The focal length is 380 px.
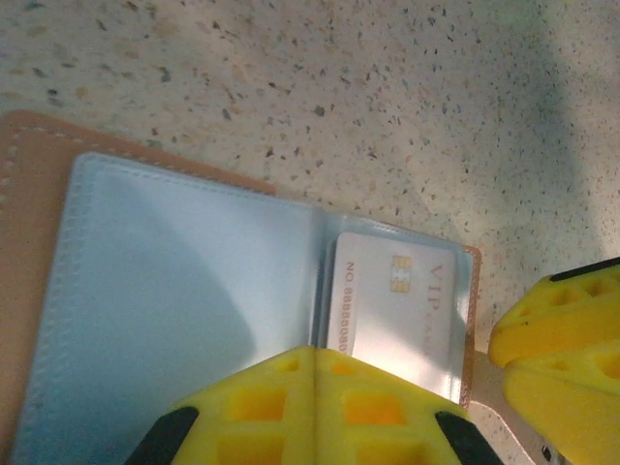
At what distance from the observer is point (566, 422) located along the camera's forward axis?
10.4 cm

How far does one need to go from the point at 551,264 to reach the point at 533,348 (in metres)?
0.090

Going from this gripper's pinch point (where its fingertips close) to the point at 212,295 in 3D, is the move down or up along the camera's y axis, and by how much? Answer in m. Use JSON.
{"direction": "up", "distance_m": 0.019}

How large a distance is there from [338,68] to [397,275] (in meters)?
0.069

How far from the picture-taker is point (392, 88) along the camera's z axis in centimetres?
13.5

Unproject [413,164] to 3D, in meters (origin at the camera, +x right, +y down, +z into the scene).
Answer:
(0.038, -0.025, 0.140)

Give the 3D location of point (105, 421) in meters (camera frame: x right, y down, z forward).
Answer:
(-0.043, 0.040, 0.078)

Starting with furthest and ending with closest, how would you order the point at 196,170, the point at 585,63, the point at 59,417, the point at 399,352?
the point at 585,63 → the point at 399,352 → the point at 196,170 → the point at 59,417

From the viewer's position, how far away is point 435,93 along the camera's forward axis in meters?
0.148

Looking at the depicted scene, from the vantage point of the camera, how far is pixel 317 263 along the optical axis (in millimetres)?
107

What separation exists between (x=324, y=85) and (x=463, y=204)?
0.080 m

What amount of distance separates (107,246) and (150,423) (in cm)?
4.0

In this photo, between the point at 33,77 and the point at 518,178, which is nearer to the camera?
the point at 33,77

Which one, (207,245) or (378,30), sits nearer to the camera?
(207,245)

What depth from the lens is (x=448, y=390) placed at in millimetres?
133

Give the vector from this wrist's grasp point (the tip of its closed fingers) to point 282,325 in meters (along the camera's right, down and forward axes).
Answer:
(-0.009, -0.010, 0.007)

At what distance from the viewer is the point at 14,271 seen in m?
0.072

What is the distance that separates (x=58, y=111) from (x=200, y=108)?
31 millimetres

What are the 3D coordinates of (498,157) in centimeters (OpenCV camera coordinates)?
(8.7, -3.4, 17.3)

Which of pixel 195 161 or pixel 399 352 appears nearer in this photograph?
pixel 195 161

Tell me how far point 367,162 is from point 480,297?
0.084m

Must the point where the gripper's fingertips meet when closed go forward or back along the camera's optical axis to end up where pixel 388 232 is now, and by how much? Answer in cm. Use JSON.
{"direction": "forward", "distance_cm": 2.5}

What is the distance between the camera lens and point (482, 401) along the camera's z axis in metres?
0.155

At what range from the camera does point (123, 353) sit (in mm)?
80

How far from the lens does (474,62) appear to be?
16.3cm

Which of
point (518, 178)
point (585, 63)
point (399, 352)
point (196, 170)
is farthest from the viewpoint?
point (585, 63)

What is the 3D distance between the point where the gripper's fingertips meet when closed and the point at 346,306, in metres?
0.021
